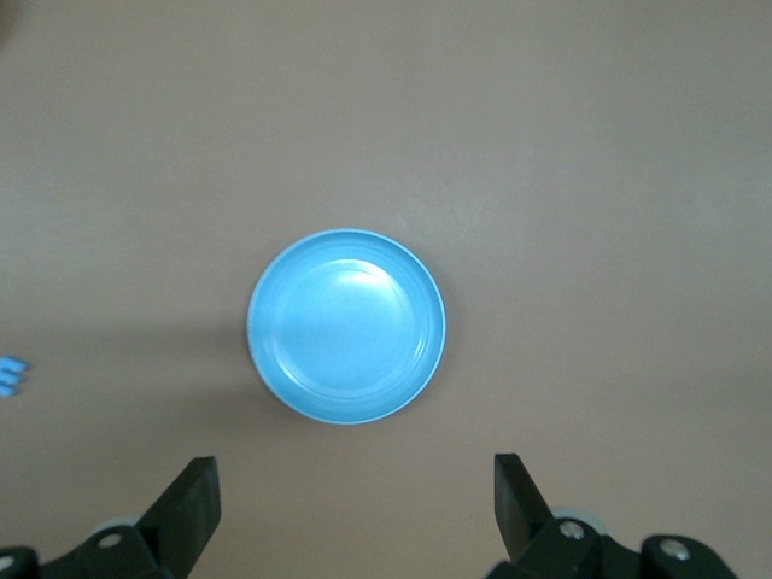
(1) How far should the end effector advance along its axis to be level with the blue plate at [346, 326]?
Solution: 33.0 cm
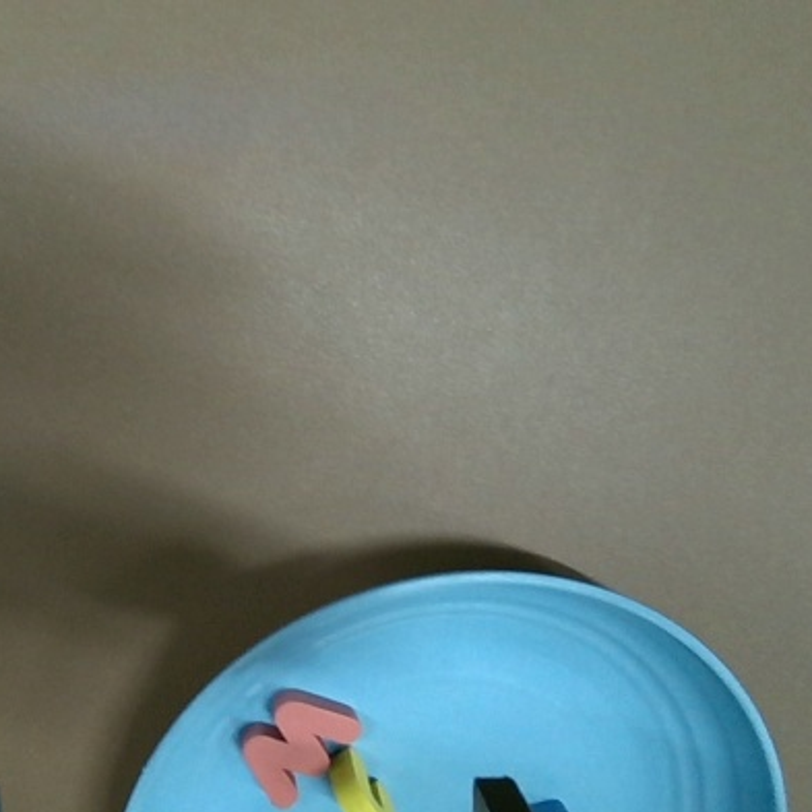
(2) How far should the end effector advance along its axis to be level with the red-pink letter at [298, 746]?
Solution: 6.0 cm
